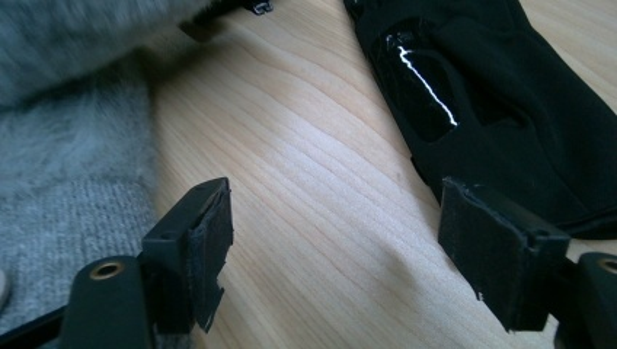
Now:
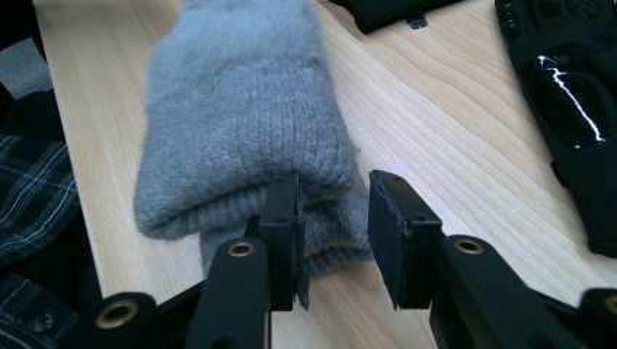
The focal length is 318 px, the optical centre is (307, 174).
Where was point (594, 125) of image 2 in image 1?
[446, 109]
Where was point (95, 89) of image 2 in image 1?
out of view
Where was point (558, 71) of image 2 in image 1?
[403, 50]
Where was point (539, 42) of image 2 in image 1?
[382, 19]
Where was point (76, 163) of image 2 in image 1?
out of view
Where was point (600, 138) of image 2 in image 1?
[454, 123]
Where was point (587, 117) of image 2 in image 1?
[438, 99]
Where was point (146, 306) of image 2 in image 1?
on the gripper
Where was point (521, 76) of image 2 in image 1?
[370, 58]
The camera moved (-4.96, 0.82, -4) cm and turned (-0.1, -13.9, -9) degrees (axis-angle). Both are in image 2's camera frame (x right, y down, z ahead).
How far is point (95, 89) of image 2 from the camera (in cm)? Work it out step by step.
In image 1: out of view, so can't triangulate
Depth by eye ≈ 24.1 cm
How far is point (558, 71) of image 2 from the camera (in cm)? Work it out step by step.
In image 1: (403, 50)
Lens distortion: small
With the camera's turn undone = (403, 50) rotated by (0.1, 13.9, 9) degrees = (517, 59)
Parallax in x = 517 - 558 = -41 px
Pixels from centre = 517 - 307 = 210 px
Depth = (focal length × move right - pixels from centre × move ahead) / parallax = (318 × (-4.96) - 210 × (-4)) / (-41) = (-1577.28 - (-840)) / (-41) = -737.28 / (-41) = 18.0 cm
